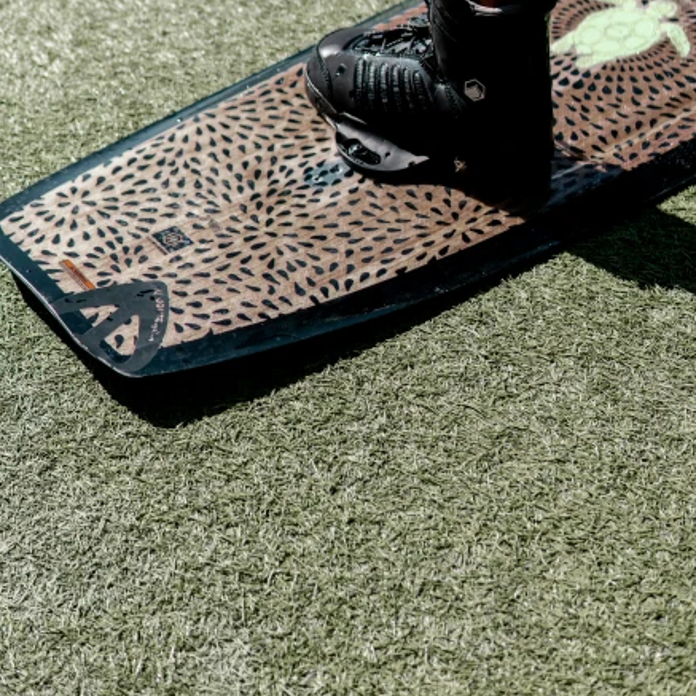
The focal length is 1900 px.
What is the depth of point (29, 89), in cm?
242.8
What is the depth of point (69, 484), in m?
1.898
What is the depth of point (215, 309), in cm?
206.0
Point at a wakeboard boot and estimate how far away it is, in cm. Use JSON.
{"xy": [446, 91], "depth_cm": 216.8}
